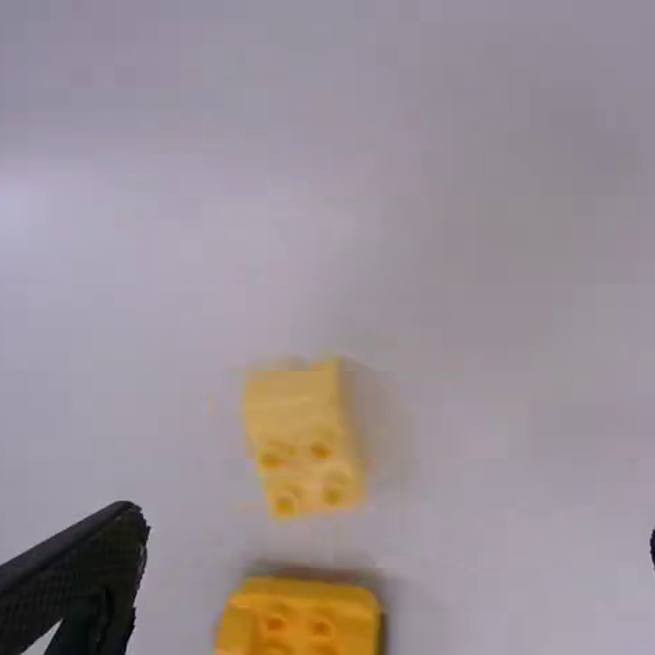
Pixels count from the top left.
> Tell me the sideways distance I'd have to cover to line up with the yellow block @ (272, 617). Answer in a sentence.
The TCP must translate sideways to align with the yellow block @ (272, 617), by 43 millimeters to the left.
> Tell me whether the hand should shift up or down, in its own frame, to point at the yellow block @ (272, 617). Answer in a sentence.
To aim directly at the yellow block @ (272, 617), the end effector must shift, in its own frame, down.
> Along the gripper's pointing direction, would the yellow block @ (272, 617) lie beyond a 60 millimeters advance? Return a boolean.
false
